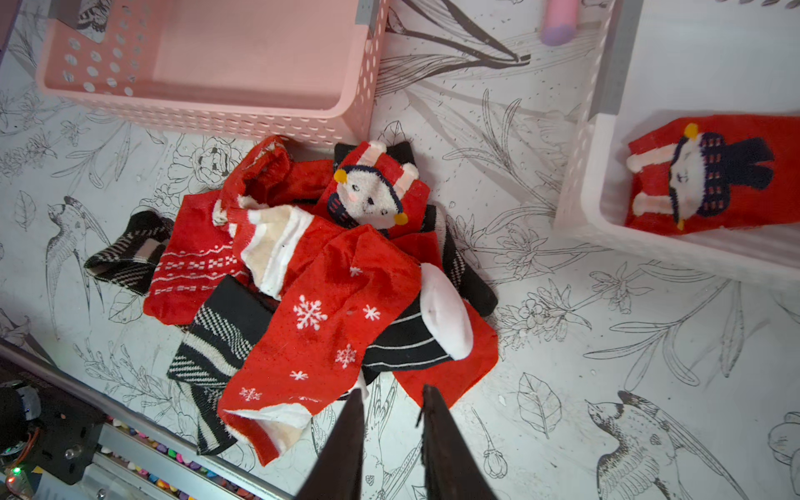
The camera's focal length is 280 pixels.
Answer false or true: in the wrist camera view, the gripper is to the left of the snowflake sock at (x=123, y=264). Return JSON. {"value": "false"}
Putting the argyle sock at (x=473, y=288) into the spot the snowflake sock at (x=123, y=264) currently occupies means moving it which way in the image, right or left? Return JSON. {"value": "left"}
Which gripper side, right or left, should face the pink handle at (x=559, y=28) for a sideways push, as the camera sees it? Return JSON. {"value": "right"}
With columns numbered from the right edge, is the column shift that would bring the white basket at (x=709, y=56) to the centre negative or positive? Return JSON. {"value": "positive"}
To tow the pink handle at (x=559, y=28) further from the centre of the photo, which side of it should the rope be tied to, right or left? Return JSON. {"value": "right"}
